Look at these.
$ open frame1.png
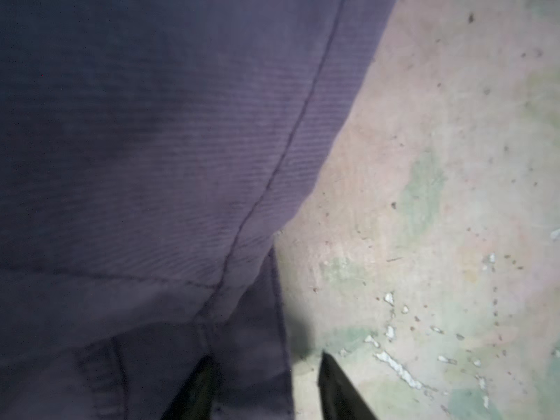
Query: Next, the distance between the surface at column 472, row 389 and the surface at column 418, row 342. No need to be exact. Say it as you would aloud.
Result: four centimetres
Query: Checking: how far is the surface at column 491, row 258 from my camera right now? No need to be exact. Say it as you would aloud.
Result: ten centimetres
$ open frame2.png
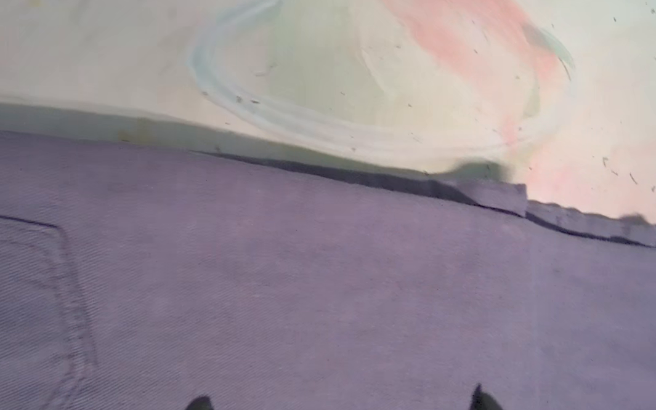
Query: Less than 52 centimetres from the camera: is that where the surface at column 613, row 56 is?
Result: yes
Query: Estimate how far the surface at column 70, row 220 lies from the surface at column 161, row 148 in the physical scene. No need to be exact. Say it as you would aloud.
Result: five centimetres
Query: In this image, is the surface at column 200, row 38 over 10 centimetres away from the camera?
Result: yes
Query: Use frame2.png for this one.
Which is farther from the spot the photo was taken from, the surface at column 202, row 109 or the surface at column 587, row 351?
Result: the surface at column 587, row 351
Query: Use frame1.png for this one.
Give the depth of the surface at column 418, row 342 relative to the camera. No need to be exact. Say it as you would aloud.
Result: eleven centimetres
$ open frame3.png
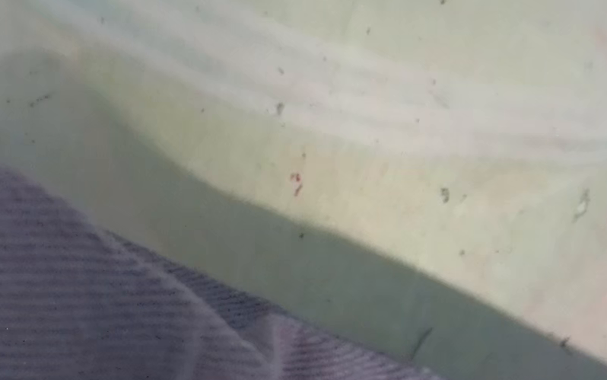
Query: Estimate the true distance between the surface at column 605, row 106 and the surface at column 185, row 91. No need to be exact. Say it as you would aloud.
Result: twelve centimetres
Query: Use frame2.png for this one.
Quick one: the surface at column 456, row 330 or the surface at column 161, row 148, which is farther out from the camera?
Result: the surface at column 456, row 330
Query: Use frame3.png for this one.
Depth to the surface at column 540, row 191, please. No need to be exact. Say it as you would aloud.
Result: sixteen centimetres
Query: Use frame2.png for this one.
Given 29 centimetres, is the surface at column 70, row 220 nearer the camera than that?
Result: yes
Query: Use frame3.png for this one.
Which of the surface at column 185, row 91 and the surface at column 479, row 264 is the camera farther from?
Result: the surface at column 479, row 264
